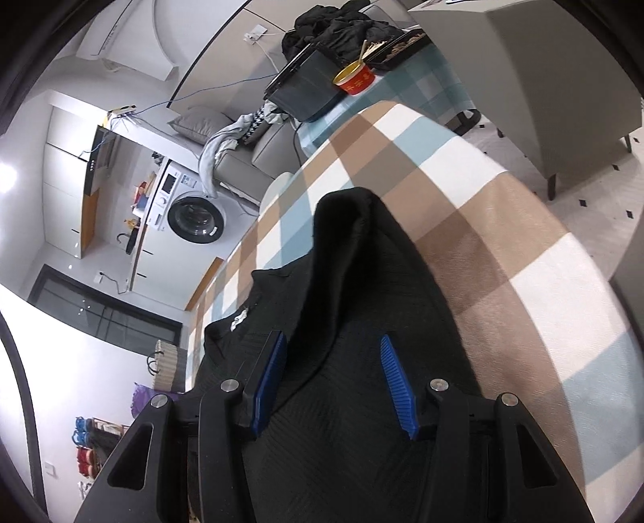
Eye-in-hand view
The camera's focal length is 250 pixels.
Q1. depth from camera for pixel 386,187
Report lengths in centimeters. Just the number.
A1. 23.4

Q2. depth from camera for pixel 143,131
Report lengths in centimeters. Just the number.
A2. 132.0

Q3. depth from camera for pixel 440,206
Report lengths in centimeters. Just the number.
A3. 17.5

Q4. depth from camera for pixel 227,397
Report lengths in centimeters. Just the number.
A4. 7.1

Q5. depth from camera for pixel 267,134
Report lengths in centimeters. Just the number.
A5. 148.8

Q6. depth from camera for pixel 247,103
Report lengths in centimeters. Just the number.
A6. 183.5

Q7. Distance from camera to pixel 396,173: does it exceed 15cm? Reply YES or NO.
A7. YES

